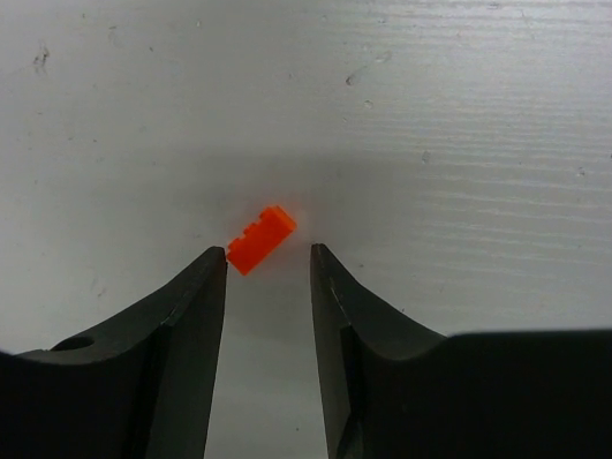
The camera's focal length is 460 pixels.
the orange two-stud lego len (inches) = 1.0
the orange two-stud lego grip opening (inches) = 0.5
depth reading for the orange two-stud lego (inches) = 5.9
